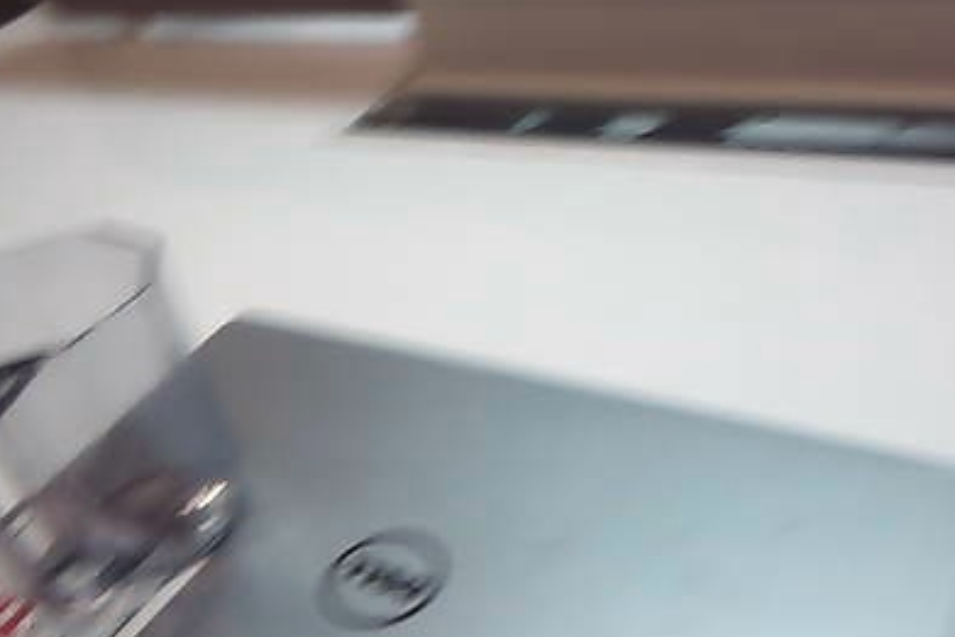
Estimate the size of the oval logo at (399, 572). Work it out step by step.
Actual span ≈ 4.5 cm
Endpoints: (320, 607), (448, 552)
Span in pixels = sqrt((448 - 320)^2 + (607 - 552)^2) = 139 px
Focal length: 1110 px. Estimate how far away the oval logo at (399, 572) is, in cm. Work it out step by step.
Distance = focal length * actual span / span in pixels = 1110 * 4.5 / 139 = 35.9 cm
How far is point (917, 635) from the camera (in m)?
0.303
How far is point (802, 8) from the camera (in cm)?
61.4
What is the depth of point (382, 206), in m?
0.621
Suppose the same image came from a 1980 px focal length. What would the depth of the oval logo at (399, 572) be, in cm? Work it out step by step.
Distance = focal length * actual span / span in pixels = 1980 * 4.5 / 139 = 64.1 cm
